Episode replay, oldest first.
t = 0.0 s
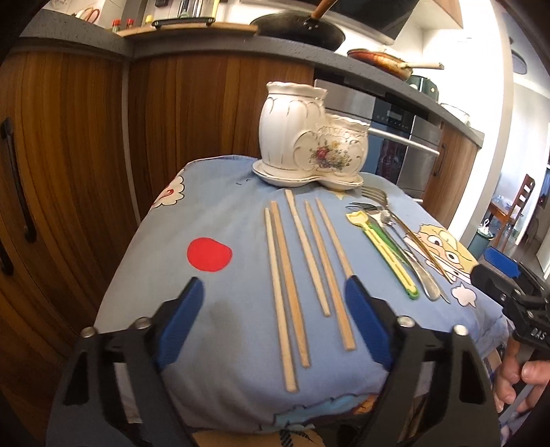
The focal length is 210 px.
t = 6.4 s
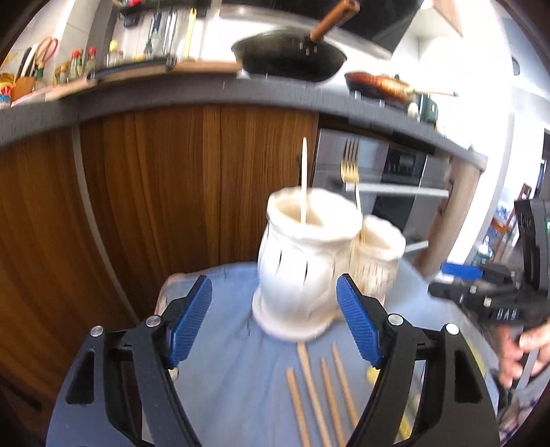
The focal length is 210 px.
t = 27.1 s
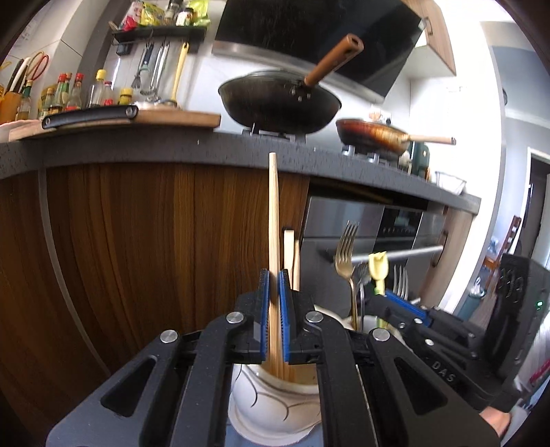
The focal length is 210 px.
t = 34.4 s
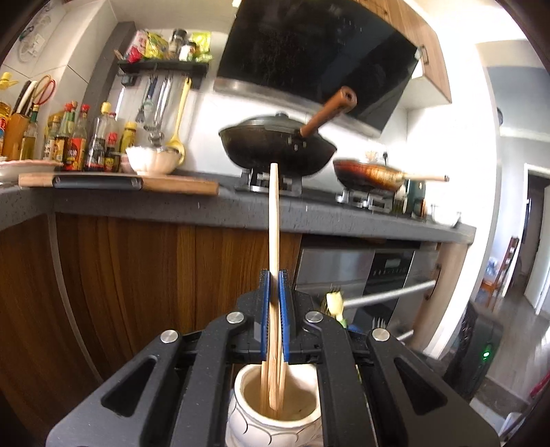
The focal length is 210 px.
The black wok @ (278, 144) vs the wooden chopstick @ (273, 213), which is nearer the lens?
the wooden chopstick
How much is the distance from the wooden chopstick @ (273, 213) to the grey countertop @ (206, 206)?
170 mm
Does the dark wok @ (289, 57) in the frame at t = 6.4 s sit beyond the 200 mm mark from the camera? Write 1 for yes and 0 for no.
1
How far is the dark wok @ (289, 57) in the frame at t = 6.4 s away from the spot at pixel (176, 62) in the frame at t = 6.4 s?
364 mm
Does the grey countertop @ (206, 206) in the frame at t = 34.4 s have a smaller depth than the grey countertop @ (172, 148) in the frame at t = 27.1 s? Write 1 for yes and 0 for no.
0
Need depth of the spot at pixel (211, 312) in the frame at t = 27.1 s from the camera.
371 mm
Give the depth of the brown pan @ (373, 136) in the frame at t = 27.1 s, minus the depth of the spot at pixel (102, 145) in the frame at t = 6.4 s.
356 mm
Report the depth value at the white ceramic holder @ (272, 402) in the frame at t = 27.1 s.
100 mm
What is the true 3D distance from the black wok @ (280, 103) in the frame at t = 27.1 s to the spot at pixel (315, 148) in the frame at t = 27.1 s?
222 mm
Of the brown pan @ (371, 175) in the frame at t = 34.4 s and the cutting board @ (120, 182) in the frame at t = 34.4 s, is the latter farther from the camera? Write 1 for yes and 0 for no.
0
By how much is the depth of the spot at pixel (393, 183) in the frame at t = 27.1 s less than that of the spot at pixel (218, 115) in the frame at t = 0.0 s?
71 mm
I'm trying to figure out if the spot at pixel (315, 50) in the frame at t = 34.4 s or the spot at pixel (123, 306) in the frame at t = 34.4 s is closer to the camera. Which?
the spot at pixel (123, 306) in the frame at t = 34.4 s
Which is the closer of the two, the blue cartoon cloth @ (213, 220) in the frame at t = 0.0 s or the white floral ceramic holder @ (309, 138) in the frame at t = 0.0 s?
the blue cartoon cloth
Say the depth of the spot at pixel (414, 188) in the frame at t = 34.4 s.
976 mm
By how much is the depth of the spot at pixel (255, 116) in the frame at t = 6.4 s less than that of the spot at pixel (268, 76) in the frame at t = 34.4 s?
376 mm
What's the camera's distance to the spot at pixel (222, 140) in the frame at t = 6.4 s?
340 mm
